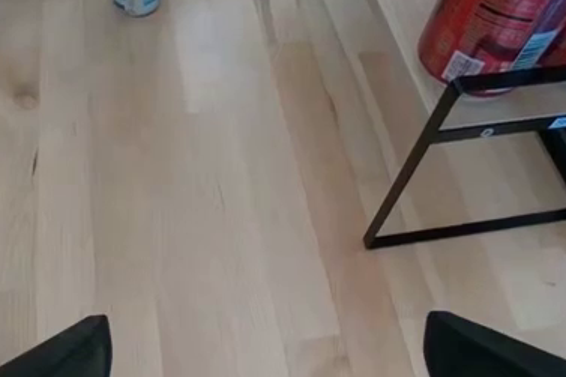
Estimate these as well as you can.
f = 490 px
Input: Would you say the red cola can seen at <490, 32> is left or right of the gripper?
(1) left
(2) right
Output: (2) right
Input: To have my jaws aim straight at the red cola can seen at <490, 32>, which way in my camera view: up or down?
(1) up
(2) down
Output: (1) up
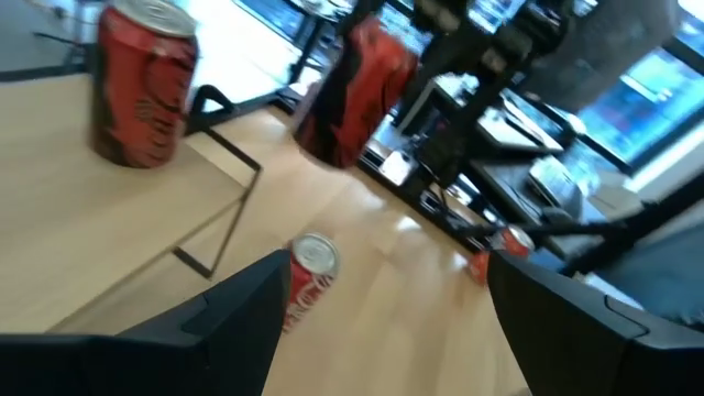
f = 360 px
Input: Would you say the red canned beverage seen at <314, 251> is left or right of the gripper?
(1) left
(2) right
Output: (1) left
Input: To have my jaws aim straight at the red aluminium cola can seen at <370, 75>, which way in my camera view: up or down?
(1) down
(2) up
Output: (2) up
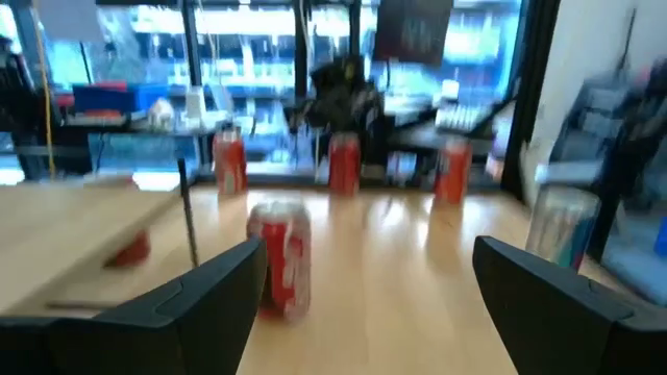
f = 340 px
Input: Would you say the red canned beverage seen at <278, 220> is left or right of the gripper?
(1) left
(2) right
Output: (1) left
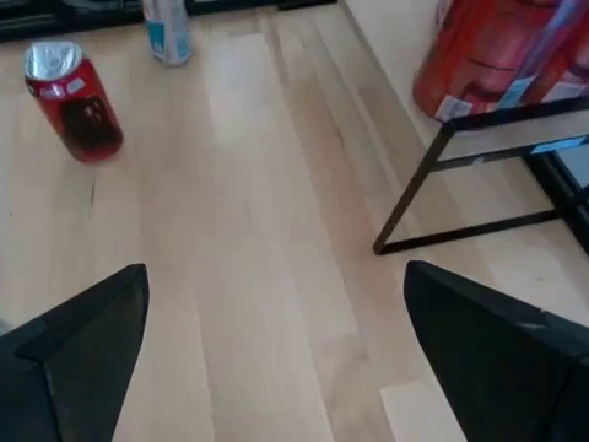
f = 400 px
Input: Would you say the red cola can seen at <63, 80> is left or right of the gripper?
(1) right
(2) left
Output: (2) left
